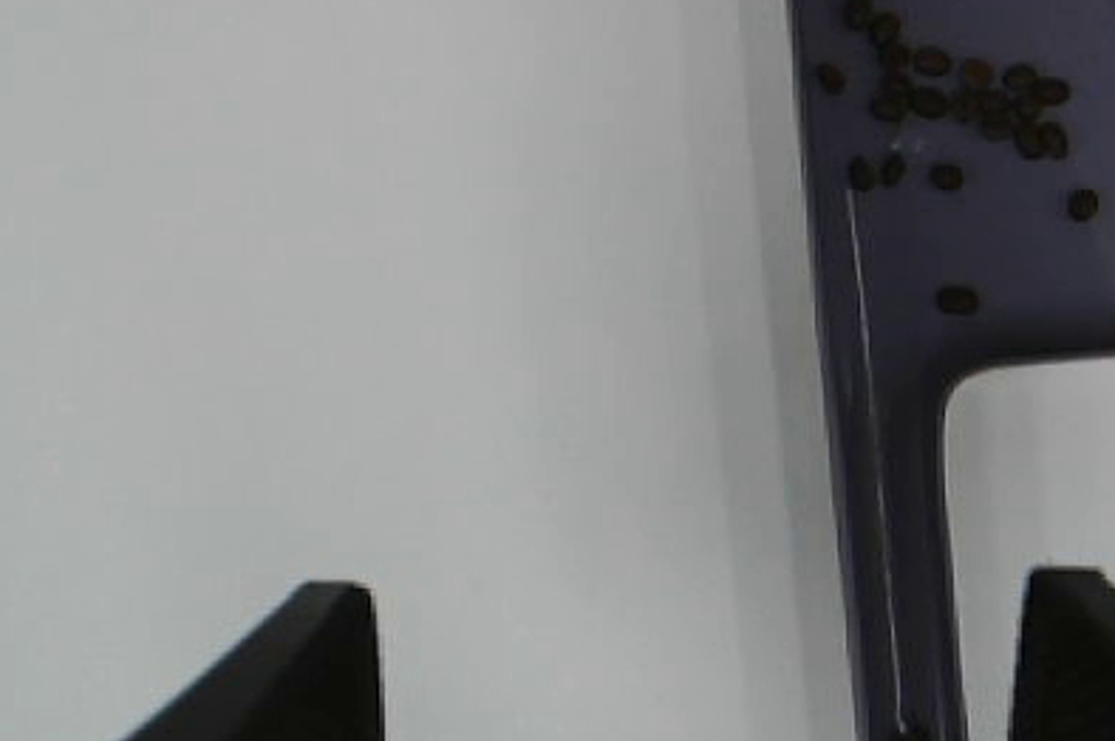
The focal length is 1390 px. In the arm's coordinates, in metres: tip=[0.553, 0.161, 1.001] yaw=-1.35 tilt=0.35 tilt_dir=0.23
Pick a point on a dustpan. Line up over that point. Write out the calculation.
Dustpan: at (991, 117)
Going straight down, the gripper lands at: (668, 407)
Gap right in the image ≈ 0.087 m
Gap up in the image ≈ 0.081 m
Image right, in the arm's axes = (cos(yaw), sin(yaw)) = (cos(-1.35), sin(-1.35)) = (0.219, -0.976)
Image up, in the arm's axes = (-sin(yaw), cos(yaw)) = (0.976, 0.219)
Move = gap right · image right + gap up · image up = 0.087 · (0.219, -0.976) + 0.081 · (0.976, 0.219) = (0.098, -0.067) m
Target = tip + move = (0.553, 0.161) + (0.098, -0.067) = (0.651, 0.094) m
Length of the move = √(0.098² + (-0.067)²) = 0.119 m
Lined up already (within 0.02 m)? 0.119 ≥ 0.02, so no
